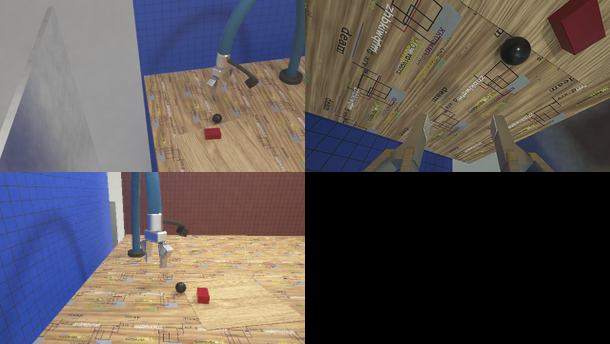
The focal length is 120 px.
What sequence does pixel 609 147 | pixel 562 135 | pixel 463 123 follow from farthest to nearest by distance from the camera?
pixel 562 135
pixel 609 147
pixel 463 123

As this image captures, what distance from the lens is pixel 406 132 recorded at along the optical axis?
0.30m

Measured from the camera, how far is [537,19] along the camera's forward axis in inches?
5.81

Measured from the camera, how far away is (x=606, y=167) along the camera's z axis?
0.39 m

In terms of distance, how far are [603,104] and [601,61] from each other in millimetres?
440

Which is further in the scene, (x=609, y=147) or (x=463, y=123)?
(x=609, y=147)

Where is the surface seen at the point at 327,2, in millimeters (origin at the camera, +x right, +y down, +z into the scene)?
(-144, -92, 135)

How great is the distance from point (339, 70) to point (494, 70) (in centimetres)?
24.0

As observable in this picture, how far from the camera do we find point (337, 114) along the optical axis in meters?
0.25

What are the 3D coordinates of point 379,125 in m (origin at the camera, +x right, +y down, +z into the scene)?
(-0.177, 0.090, 0.277)

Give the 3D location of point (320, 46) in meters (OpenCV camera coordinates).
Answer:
(-0.185, -0.053, 0.165)

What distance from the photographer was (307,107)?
23.6 centimetres

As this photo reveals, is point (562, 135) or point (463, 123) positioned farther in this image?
point (562, 135)

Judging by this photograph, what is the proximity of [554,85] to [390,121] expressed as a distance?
1.075 ft

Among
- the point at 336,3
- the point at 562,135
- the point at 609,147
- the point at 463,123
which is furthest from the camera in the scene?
the point at 562,135

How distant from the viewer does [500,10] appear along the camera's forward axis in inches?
5.57

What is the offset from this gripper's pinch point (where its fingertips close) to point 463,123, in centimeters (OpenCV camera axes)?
(1.1, 4.9, 14.9)

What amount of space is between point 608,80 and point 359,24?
38.6 centimetres

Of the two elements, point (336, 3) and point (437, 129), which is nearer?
point (336, 3)

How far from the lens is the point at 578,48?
5.74 inches

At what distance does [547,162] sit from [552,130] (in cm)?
13.3

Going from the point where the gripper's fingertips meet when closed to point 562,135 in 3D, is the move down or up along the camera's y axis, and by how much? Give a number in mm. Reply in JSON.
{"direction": "down", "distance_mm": 169}

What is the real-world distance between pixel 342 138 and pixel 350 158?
0.06 m

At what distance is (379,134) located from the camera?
0.30 m

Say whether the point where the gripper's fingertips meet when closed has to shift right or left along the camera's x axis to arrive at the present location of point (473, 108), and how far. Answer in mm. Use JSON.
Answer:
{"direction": "right", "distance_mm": 28}

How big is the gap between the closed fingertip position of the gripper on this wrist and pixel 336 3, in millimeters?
187

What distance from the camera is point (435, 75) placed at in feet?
0.64
